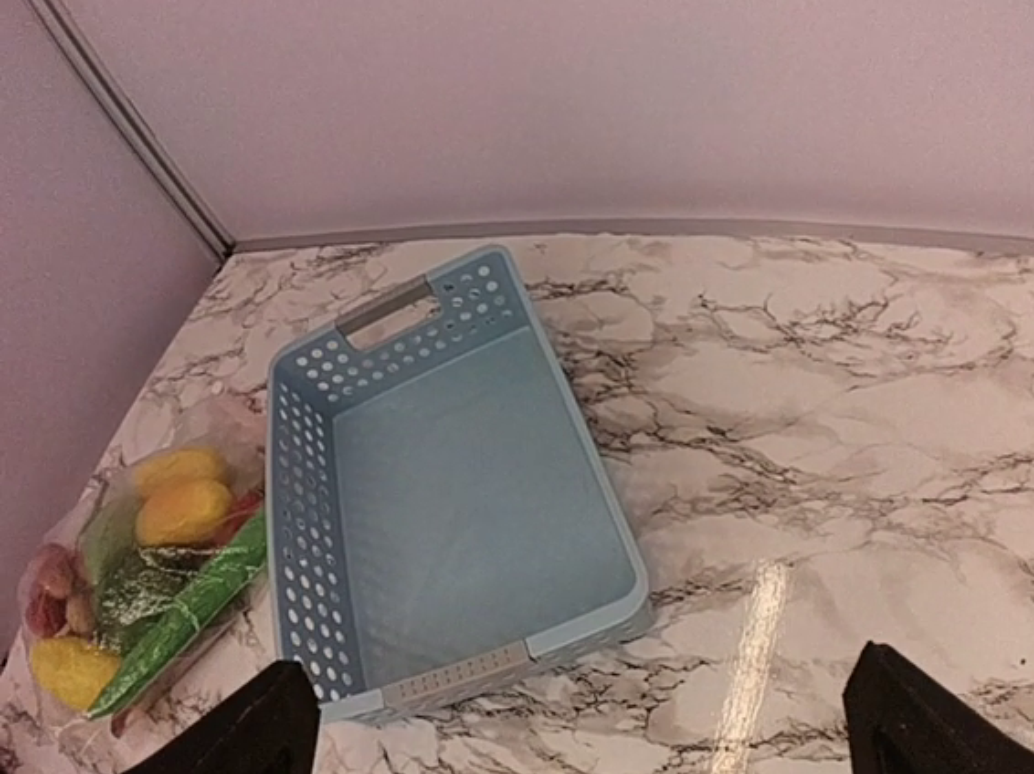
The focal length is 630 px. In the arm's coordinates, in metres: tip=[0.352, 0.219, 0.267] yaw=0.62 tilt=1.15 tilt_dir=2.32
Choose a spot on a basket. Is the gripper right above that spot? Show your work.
Basket: at (452, 550)
Spot straight below the gripper: (706, 766)
Gap right in the picture ≈ -0.159 m
Gap up in the picture ≈ 0.149 m
Picture right, in the arm's axes = (cos(yaw), sin(yaw)) = (cos(0.62), sin(0.62)) = (0.814, 0.581)
Picture up, in the arm's axes = (-sin(yaw), cos(yaw)) = (-0.581, 0.814)
Move = gap right · picture right + gap up · picture up = -0.159 · (0.814, 0.581) + 0.149 · (-0.581, 0.814) = (-0.216, 0.029) m
New position = tip + move = (0.352, 0.219) + (-0.216, 0.029) = (0.136, 0.248) m
Length of the move = √((-0.216)² + 0.029²) = 0.218 m
Lined up (within 0.02 m)? 0.218 ≥ 0.02, so no
